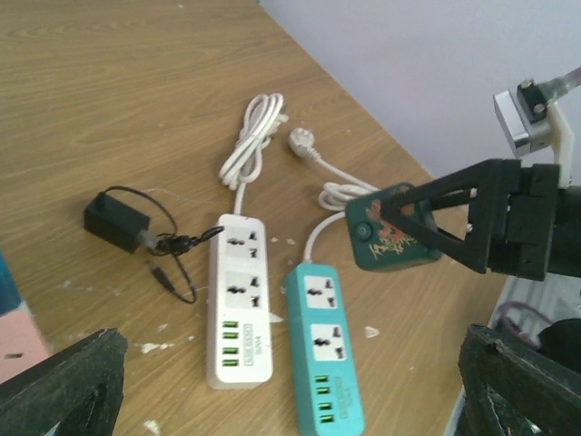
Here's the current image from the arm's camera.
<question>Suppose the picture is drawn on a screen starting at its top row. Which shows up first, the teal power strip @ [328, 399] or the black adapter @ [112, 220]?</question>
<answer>the black adapter</answer>
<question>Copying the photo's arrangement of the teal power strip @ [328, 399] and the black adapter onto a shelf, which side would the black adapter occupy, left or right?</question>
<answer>left</answer>
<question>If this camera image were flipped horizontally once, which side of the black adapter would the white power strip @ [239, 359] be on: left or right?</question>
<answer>left</answer>
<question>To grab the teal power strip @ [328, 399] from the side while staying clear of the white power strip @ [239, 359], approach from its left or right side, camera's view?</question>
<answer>right</answer>
